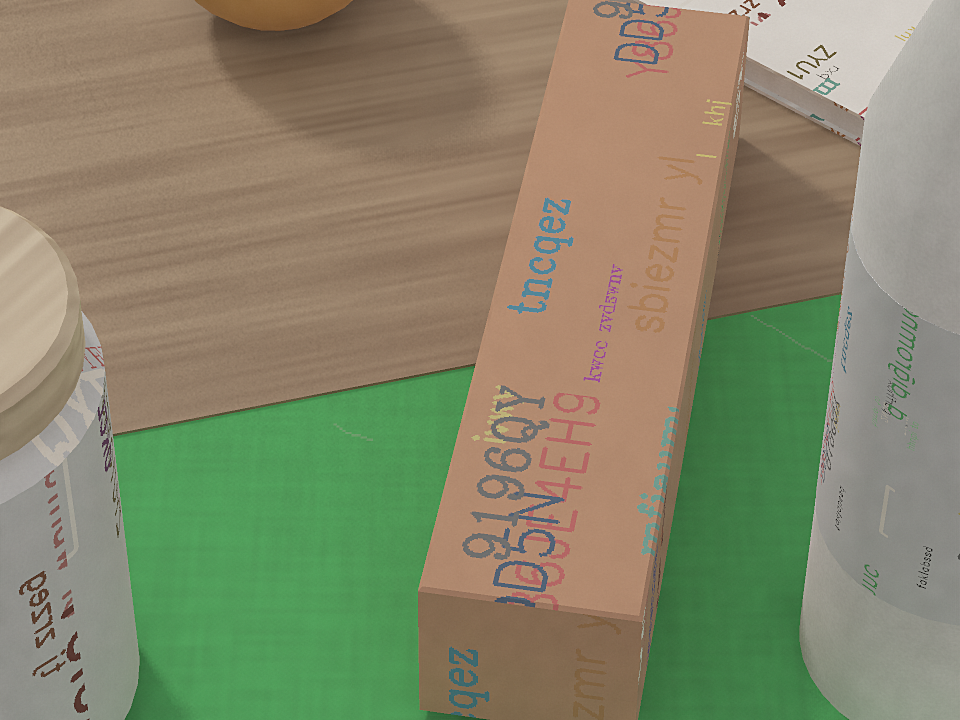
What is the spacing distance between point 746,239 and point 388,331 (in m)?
0.093

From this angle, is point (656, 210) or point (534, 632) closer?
point (534, 632)

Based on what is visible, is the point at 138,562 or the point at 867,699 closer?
the point at 867,699

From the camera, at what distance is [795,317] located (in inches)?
26.46

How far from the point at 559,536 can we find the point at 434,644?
3.3 centimetres

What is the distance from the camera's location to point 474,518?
22.50 inches

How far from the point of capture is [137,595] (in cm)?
60.8

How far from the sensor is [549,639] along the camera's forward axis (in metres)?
0.562

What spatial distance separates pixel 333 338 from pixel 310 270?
2.5 centimetres

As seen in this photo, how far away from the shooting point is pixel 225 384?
0.654m

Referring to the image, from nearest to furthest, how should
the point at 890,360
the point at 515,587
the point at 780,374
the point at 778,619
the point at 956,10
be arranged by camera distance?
the point at 956,10
the point at 890,360
the point at 515,587
the point at 778,619
the point at 780,374

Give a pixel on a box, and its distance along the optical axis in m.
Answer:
(586,375), 0.601 m

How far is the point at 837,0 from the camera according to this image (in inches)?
29.33

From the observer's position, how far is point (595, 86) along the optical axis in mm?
672

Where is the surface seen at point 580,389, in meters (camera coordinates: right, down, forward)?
(0.021, 0.006, 0.598)

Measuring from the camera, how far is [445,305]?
2.209 feet

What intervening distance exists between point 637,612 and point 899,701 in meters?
0.060

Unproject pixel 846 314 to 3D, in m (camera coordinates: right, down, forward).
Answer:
(0.068, -0.008, 0.529)
